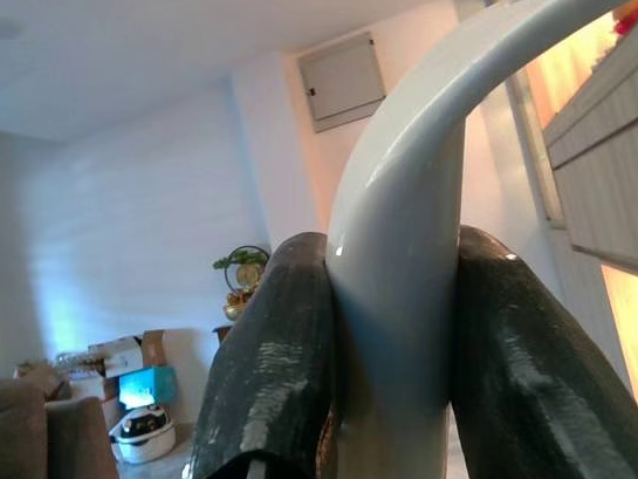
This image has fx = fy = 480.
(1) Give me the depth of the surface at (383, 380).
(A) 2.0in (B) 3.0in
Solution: B
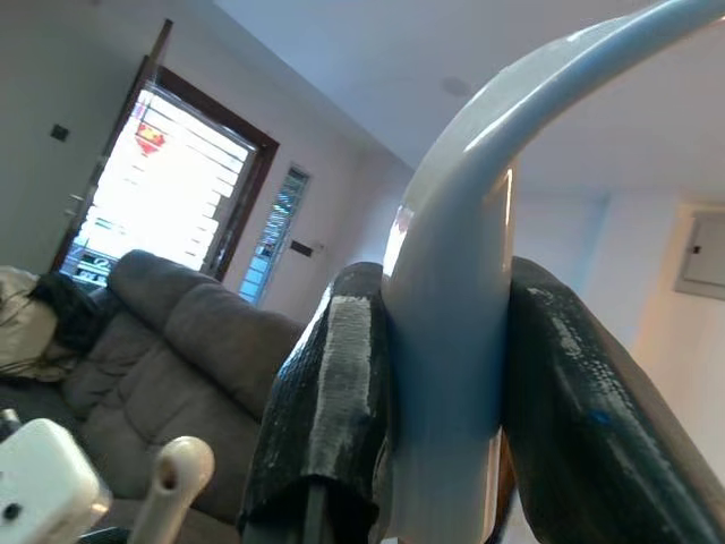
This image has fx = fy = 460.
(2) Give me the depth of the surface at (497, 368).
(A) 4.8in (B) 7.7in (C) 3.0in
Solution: C
